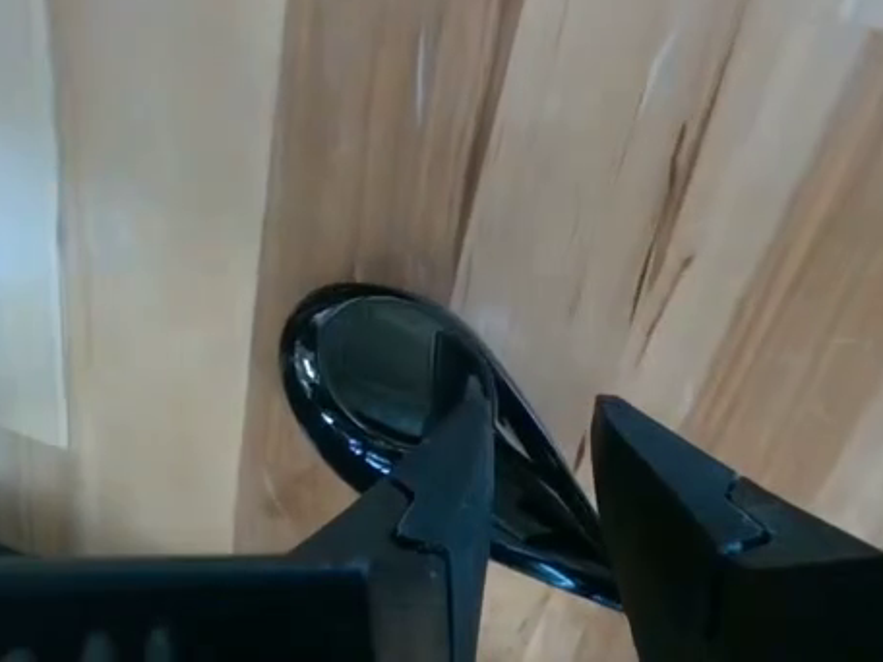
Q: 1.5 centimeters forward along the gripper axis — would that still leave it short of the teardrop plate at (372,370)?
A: yes
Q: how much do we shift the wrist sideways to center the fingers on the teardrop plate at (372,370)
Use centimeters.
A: Estimate: 3.5 centimeters to the left.
